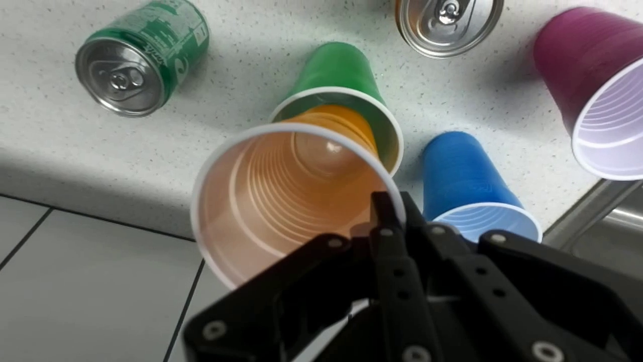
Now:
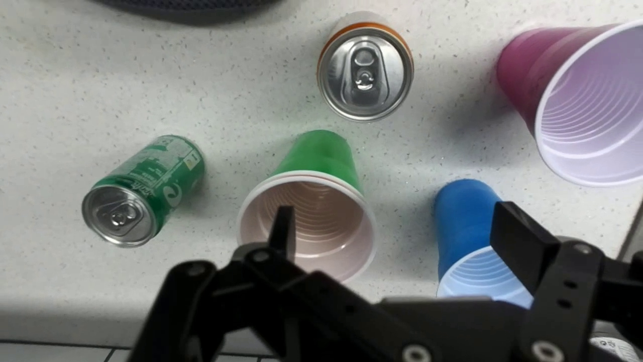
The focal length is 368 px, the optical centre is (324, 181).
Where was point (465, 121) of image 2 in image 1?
[487, 78]
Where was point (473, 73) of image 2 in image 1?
[516, 32]
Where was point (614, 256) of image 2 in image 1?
[546, 227]
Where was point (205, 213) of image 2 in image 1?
[193, 95]
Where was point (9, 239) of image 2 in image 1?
out of view
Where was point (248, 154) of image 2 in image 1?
[261, 45]
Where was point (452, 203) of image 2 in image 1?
[448, 153]
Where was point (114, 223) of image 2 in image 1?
[113, 85]
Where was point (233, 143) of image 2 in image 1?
[248, 28]
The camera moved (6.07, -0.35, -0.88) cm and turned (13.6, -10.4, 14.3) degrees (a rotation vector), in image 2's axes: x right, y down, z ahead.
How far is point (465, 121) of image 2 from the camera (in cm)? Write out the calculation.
In image 1: (487, 78)
Lens distortion: small
With the camera's turn undone = (487, 78) rotated by (-13.6, 10.4, -14.3) degrees = (541, 115)
Disparity in x = 541 - 465 = 76 px
Pixels from centre = 541 - 324 = 217 px
Depth = (focal length * move right - pixels from centre * move ahead) / disparity = (368 * 6.07 - 217 * (-0.88)) / 76 = (2233.76 - (-190.96)) / 76 = 2424.72 / 76 = 31.9 cm
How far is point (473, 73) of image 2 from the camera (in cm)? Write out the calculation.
In image 1: (516, 32)
Lens distortion: small
With the camera's turn undone = (516, 32) rotated by (-13.6, 10.4, -14.3) degrees = (554, 65)
Disparity in x = 554 - 473 = 81 px
Pixels from centre = 554 - 324 = 230 px
Depth = (focal length * move right - pixels from centre * move ahead) / disparity = (368 * 6.07 - 230 * (-0.88)) / 81 = (2233.76 - (-202.4)) / 81 = 2436.16 / 81 = 30.1 cm
